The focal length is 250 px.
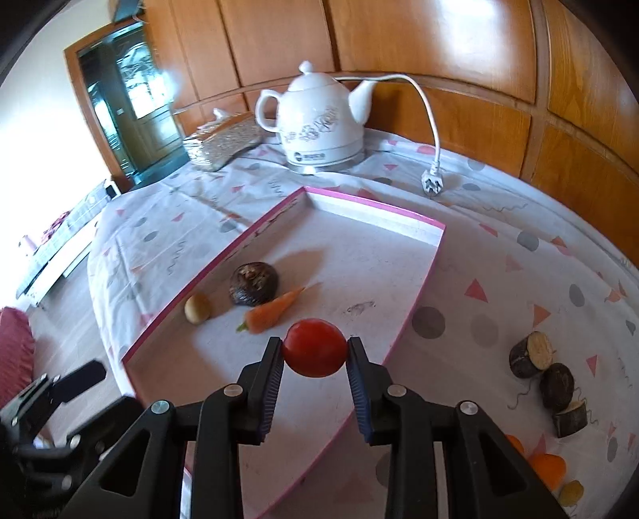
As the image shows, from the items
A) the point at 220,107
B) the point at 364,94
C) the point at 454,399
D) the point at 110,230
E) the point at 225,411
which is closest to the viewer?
the point at 225,411

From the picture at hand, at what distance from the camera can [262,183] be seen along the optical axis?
0.392 metres

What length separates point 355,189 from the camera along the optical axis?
30.8 centimetres

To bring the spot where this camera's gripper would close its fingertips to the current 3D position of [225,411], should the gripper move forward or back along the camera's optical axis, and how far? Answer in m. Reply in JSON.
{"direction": "back", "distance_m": 0.064}

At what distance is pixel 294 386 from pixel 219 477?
134 millimetres

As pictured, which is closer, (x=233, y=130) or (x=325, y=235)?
(x=325, y=235)

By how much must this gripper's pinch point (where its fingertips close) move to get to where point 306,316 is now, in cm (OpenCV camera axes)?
(-0.7, -0.4, 7.9)

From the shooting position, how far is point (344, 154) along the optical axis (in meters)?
0.367

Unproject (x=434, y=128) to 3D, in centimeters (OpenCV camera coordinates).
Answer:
(15.4, -19.2, 24.3)

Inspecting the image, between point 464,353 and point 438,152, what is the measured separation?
0.247 meters

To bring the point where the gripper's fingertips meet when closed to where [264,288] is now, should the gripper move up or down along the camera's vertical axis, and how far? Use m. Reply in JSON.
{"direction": "up", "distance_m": 0.027}

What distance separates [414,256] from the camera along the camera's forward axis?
22.9 cm

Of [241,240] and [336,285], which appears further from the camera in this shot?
[241,240]

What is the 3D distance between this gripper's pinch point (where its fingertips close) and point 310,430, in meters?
0.071

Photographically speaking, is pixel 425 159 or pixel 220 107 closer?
pixel 425 159

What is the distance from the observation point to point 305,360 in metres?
0.105

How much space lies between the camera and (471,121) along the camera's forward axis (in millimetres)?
270

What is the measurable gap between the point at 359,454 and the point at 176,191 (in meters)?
0.589

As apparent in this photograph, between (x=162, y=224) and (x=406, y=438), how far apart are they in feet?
1.564

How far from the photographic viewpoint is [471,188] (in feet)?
0.978

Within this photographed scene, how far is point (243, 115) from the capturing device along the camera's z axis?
0.489m

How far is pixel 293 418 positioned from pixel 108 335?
279 millimetres

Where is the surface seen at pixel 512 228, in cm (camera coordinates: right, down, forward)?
(23.8, -6.0, 21.8)

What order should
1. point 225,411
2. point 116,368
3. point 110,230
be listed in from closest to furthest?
1. point 225,411
2. point 116,368
3. point 110,230

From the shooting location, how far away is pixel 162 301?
0.837ft

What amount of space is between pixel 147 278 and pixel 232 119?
1.401 ft

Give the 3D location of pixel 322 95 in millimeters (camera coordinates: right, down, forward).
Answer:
(14, -279, 298)
